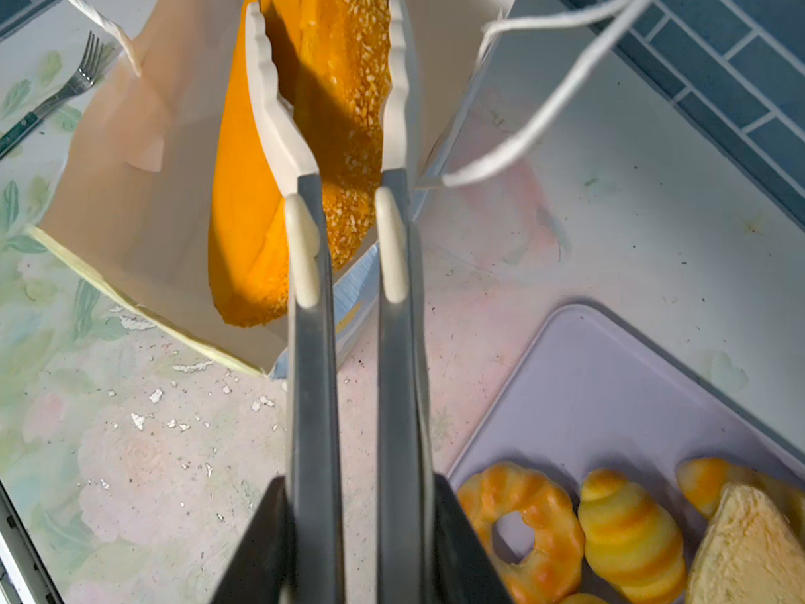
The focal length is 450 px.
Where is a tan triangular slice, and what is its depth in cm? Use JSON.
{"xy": [754, 573], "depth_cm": 30.8}
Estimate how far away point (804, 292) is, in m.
0.414
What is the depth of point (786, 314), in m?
0.411
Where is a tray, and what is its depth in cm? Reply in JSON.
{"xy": [595, 404], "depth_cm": 39.5}
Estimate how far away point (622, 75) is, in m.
0.467
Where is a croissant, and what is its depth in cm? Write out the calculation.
Pixel: (635, 553)
Endpoints: (597, 573), (661, 507)
Apparent size = sqrt((661 - 597)**2 + (573 - 507)**2) = 92 px
True size ~ 6.6 cm
Depth = focal length * true size / apparent size = 450 * 6.6 / 92 = 32.3 cm
